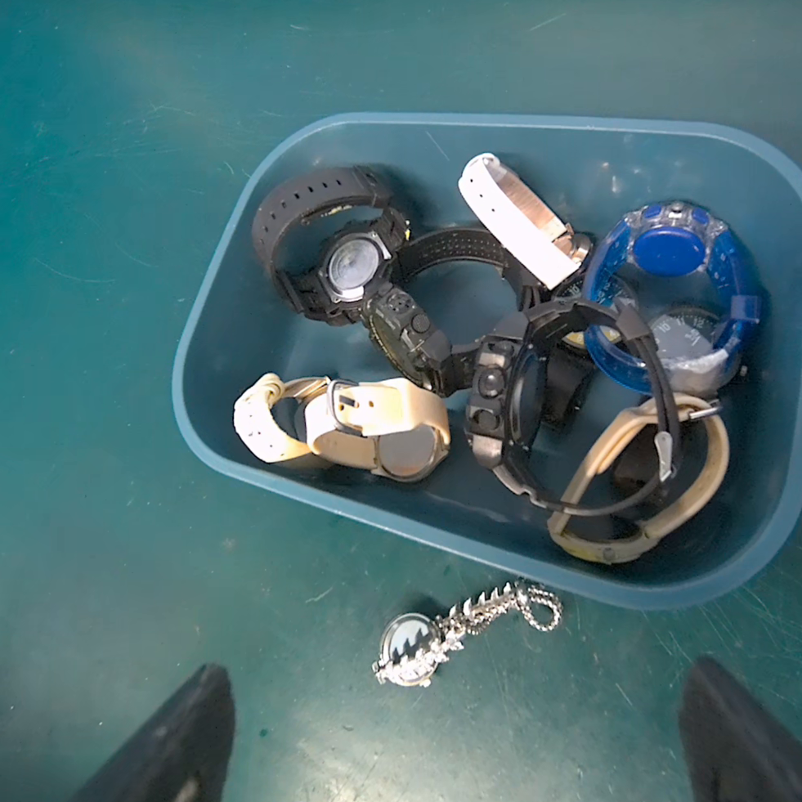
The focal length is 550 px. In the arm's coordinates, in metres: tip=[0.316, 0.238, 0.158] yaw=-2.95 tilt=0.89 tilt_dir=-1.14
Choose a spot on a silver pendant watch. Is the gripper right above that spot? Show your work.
Silver pendant watch: pixel (418, 645)
Going straight down, the gripper lands at: (540, 672)
Gap right in the image ≈ -0.049 m
Gap up in the image ≈ 0.009 m
Image right, in the arm's axes = (cos(yaw), sin(yaw)) = (cos(-2.95), sin(-2.95)) = (-0.982, -0.190)
Image up, in the arm's axes = (-sin(yaw), cos(yaw)) = (0.190, -0.982)
Move = gap right × image right + gap up × image up = -0.049 × (-0.982, -0.190) + 0.009 × (0.190, -0.982) = (0.050, 0.000) m
Goal = tip + move = (0.316, 0.238) + (0.050, 0.000) = (0.366, 0.238) m
Length of the move = √(0.050² + 0.000²) = 0.050 m
Lined up (within 0.02 m)? 0.050 ≥ 0.02, so no
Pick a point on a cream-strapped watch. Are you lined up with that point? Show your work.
Cream-strapped watch: pixel (374, 423)
Going straight down, the gripper lands at: (540, 672)
Gap right in the image ≈ -0.053 m
Gap up in the image ≈ 0.084 m
Image right, in the arm's axes = (cos(yaw), sin(yaw)) = (cos(-2.95), sin(-2.95)) = (-0.982, -0.190)
Image up, in the arm's axes = (-sin(yaw), cos(yaw)) = (0.190, -0.982)
Move = gap right × image right + gap up × image up = -0.053 × (-0.982, -0.190) + 0.084 × (0.190, -0.982) = (0.068, -0.072) m
Goal = tip + move = (0.316, 0.238) + (0.068, -0.072) = (0.384, 0.166) m
Length of the move = √(0.068² + (-0.072)²) = 0.099 m
Lined up (within 0.02 m)? 0.099 ≥ 0.02, so no
